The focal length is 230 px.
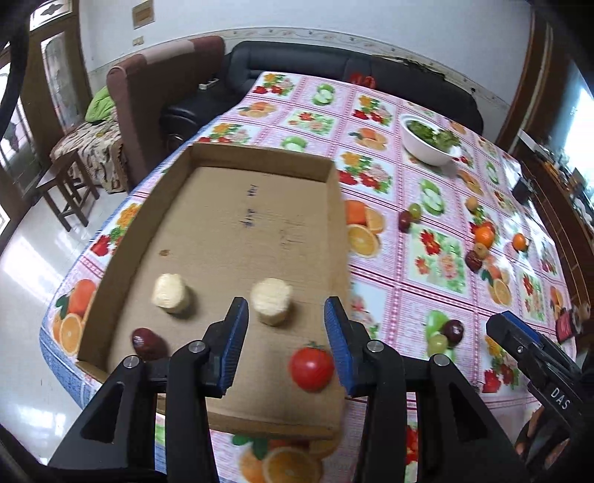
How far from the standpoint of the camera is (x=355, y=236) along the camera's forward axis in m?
0.258

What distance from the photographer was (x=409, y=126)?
369mm

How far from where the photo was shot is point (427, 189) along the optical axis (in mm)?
325

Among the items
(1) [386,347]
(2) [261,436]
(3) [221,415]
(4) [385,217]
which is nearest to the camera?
(1) [386,347]

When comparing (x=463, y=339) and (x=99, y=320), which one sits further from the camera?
(x=463, y=339)

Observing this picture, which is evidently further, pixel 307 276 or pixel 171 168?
pixel 171 168

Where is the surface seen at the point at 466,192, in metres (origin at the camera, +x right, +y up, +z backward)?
(0.352, 0.099, -0.335)

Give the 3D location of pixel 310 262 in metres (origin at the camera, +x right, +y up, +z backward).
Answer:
(0.025, -0.019, -0.226)

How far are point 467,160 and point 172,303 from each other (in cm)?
65.1

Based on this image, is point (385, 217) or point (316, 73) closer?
point (385, 217)

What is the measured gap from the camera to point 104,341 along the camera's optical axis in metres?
0.143

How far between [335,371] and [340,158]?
0.312m

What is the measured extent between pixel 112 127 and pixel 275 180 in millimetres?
1874

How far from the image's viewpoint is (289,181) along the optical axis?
30.0 cm

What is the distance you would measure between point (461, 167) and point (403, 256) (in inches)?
14.39

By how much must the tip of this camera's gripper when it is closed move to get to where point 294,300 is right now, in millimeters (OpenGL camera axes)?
(8, -15, -70)

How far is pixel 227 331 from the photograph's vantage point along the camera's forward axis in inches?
3.47

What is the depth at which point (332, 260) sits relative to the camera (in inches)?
8.67

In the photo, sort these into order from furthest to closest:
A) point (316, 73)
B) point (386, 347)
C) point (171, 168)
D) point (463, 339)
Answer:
point (316, 73), point (171, 168), point (463, 339), point (386, 347)

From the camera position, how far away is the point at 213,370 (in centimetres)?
6.7

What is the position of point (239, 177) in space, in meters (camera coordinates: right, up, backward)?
(-0.062, 0.090, -0.296)

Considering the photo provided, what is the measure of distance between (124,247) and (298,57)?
5.040ft

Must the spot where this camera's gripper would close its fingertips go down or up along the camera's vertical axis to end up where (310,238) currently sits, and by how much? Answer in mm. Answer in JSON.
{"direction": "up", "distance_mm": 40}

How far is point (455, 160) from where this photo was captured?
40.6 cm

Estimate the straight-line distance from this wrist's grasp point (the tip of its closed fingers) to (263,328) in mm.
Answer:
66

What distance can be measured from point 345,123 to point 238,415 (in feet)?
1.676

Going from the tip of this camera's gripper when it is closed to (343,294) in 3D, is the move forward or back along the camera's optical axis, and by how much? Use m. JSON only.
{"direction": "forward", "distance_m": 0.048}
